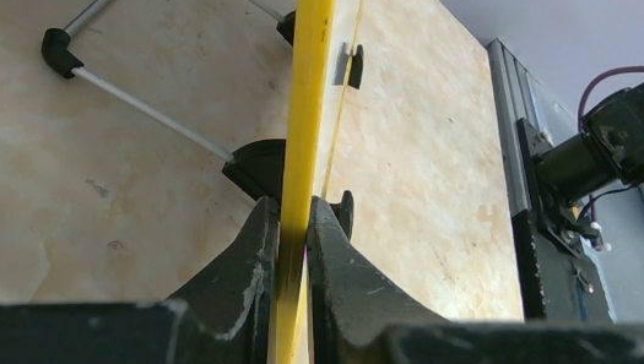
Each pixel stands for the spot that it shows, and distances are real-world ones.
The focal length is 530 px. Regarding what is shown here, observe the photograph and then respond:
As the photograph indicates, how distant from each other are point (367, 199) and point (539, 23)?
0.598 meters

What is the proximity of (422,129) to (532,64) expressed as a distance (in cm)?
47.4

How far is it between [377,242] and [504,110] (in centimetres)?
41.2

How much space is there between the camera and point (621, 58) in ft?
2.679

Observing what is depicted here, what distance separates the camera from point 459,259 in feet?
1.311

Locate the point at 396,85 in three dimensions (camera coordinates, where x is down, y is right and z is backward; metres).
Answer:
(-0.088, 0.067, -0.480)

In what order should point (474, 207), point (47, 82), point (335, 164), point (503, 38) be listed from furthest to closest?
point (503, 38), point (474, 207), point (335, 164), point (47, 82)

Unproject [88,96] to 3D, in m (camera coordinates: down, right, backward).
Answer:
(-0.039, -0.106, -0.234)

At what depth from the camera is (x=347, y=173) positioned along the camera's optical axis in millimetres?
353

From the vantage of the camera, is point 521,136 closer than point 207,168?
No

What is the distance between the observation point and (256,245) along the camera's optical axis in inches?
4.74

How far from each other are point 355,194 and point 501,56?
0.533 m

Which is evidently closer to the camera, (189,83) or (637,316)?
(189,83)

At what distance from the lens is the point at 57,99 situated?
0.220m

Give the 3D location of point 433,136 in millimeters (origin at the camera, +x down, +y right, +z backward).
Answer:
(-41, 100, -481)

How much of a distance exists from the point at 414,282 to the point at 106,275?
202 mm

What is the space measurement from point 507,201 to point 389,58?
0.591 feet

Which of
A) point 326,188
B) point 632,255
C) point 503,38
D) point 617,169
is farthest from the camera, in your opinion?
point 503,38

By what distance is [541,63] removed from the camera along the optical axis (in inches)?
33.35

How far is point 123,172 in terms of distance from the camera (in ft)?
0.747

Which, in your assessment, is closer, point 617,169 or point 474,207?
point 474,207

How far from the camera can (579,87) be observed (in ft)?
2.830

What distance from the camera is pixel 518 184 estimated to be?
56.2 centimetres
